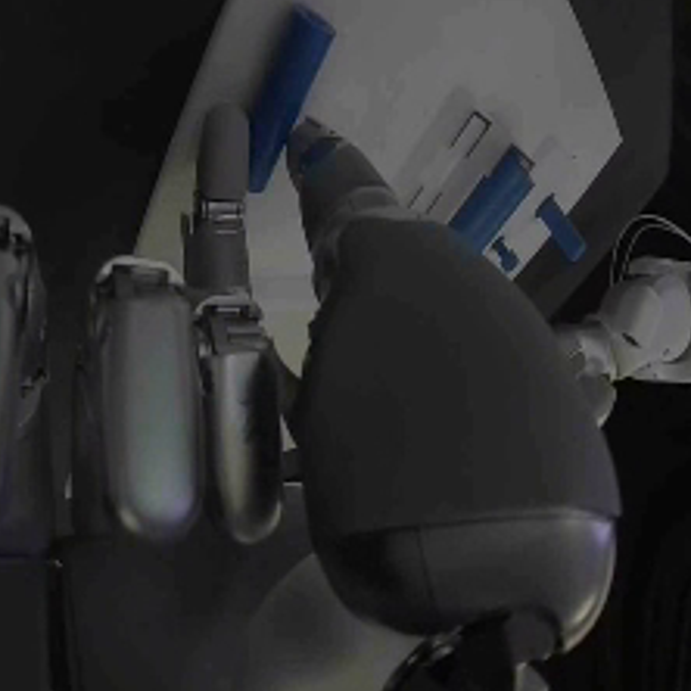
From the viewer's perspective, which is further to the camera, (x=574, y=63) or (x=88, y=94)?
(x=574, y=63)

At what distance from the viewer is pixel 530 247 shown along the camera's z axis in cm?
36.8

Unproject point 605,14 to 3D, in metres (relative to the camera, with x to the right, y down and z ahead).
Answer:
(0.161, -0.144, 0.191)

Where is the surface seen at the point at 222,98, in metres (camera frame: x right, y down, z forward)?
(-0.036, -0.059, 0.112)

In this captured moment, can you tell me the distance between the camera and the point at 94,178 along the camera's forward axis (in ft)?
0.368

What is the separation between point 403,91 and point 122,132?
0.106 m

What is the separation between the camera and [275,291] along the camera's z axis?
0.194m

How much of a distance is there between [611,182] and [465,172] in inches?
12.93

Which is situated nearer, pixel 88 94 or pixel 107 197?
pixel 88 94

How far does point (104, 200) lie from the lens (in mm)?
120

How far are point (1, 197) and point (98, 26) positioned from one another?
56 millimetres

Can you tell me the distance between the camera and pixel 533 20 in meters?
0.162

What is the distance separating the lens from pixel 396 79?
0.476ft

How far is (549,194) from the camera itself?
299 millimetres

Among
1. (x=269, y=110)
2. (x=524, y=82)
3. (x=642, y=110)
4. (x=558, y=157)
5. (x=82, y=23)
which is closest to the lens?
(x=82, y=23)

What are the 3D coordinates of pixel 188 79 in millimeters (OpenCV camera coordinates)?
(-45, -61, 104)

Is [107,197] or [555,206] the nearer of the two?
[107,197]

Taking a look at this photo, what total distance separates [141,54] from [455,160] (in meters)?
0.147

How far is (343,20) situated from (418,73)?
0.045m

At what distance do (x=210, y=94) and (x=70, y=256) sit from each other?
7.2 cm

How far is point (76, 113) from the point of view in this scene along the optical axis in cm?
9.4

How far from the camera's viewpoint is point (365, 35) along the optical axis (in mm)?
124

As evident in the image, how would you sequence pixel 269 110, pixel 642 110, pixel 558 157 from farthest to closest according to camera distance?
pixel 642 110 → pixel 558 157 → pixel 269 110
